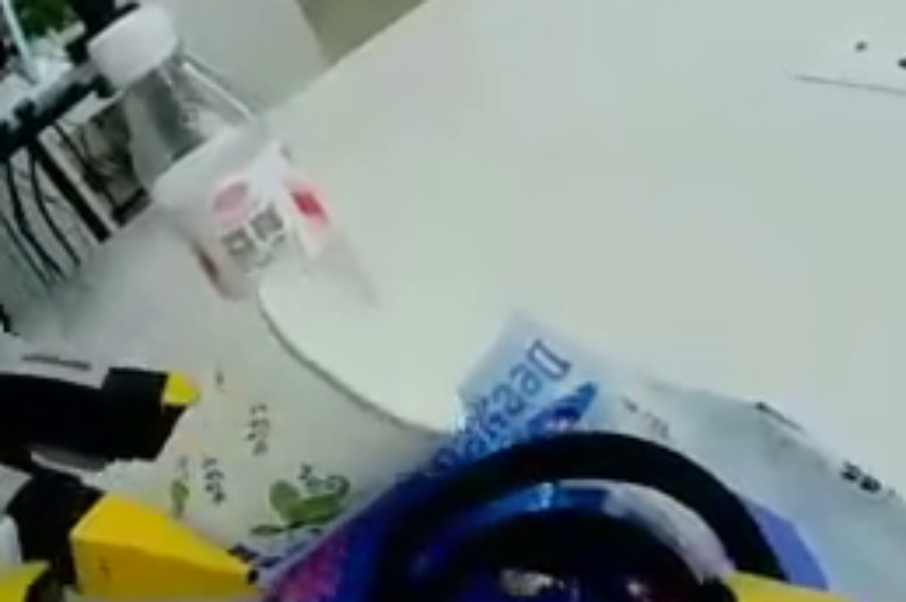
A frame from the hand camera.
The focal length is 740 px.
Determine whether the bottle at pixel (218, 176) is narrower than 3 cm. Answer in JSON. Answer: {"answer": false}
